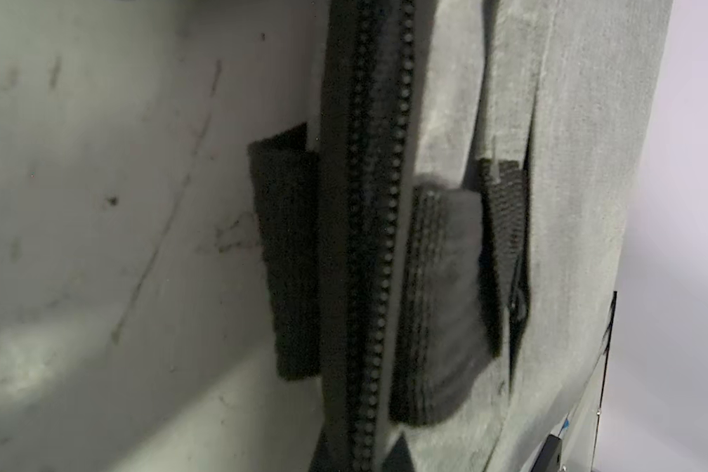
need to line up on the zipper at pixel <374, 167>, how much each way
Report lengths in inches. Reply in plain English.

Jog 0.0 inches right and 2.2 inches up.

